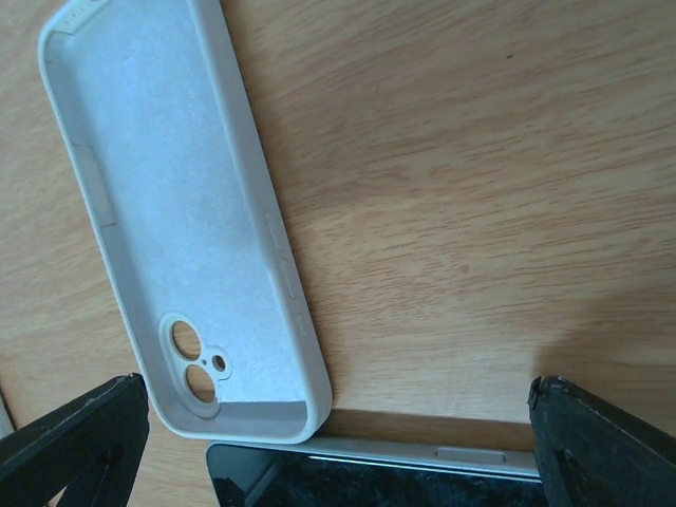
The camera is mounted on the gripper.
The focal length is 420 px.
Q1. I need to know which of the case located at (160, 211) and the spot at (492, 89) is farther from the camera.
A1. The case located at (160, 211).

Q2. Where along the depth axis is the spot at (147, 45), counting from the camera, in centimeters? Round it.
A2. 13 cm.

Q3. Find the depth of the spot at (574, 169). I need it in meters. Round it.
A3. 0.09 m.

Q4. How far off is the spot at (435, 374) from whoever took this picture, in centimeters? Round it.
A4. 11 cm.

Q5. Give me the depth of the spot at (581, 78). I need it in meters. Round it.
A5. 0.08 m.

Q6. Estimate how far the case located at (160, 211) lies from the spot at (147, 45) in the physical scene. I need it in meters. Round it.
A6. 0.05 m.

